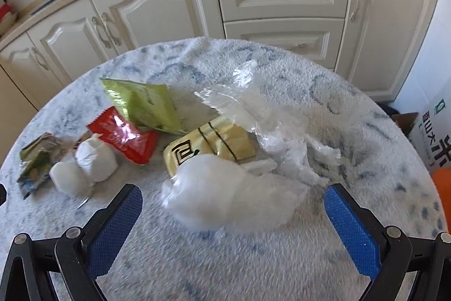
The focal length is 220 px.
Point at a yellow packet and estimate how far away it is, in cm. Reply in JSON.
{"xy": [208, 148], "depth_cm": 15.0}
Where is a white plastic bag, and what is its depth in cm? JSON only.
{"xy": [233, 201], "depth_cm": 11.0}
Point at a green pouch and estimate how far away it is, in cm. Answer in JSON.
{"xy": [144, 105], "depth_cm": 16.5}
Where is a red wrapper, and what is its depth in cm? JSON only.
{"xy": [122, 135], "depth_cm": 17.8}
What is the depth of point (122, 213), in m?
0.086
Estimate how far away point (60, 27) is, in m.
0.563
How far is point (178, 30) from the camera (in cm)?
63.8
